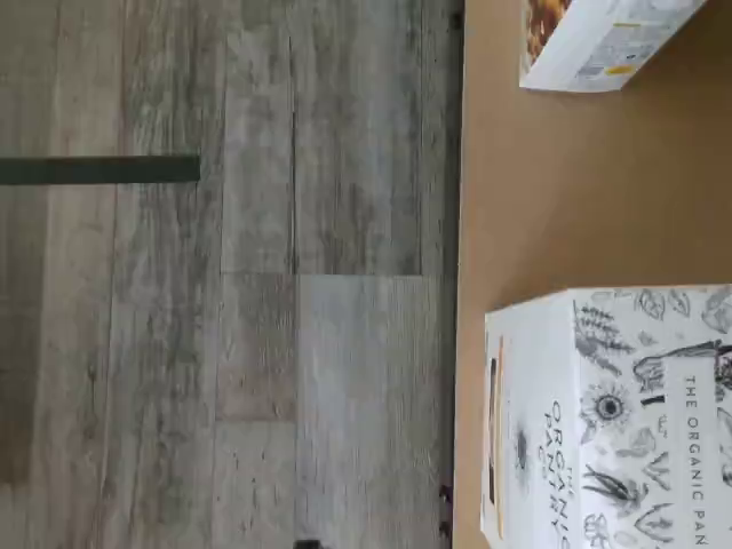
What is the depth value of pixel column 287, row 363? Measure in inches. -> 18.2 inches from the camera.
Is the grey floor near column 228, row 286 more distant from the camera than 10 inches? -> yes
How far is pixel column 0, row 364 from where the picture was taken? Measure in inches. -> It's roughly 18.2 inches from the lens.
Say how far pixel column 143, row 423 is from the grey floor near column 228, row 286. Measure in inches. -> 4.2 inches
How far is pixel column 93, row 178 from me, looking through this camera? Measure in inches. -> The depth is 18.6 inches.
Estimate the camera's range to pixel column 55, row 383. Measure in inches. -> It's about 18.2 inches away.
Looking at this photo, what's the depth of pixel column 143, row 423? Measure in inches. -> I'd estimate 18.0 inches.
